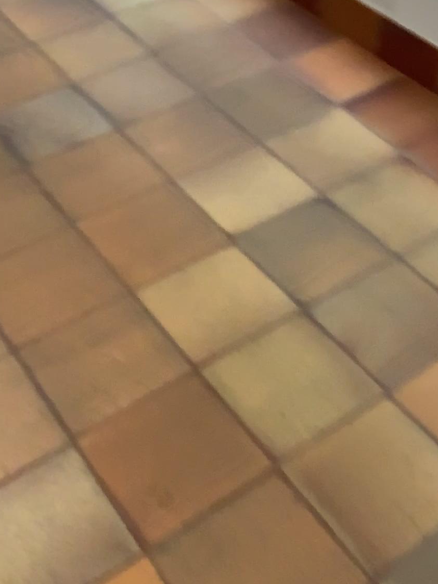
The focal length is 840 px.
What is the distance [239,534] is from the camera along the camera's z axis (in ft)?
4.44

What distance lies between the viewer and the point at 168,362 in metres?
1.58

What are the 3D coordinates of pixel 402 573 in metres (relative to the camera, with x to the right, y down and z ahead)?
(0.28, 0.43, 1.29)

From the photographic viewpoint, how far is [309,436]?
147 centimetres

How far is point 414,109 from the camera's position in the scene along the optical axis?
2111 mm

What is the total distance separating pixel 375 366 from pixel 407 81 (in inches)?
37.8

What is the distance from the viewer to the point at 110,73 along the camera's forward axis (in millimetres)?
2264

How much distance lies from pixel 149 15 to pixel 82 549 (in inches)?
65.7

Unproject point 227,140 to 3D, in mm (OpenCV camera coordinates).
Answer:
(20, -372, 2041)

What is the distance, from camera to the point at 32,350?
5.32 feet

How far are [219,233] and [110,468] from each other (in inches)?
23.4

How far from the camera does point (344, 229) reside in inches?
71.3

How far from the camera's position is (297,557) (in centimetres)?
132

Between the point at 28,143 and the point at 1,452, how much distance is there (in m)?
0.88

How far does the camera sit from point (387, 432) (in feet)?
4.80

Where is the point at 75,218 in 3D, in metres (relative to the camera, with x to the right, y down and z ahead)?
(-0.32, -0.16, 1.87)

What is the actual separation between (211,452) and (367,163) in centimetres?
85
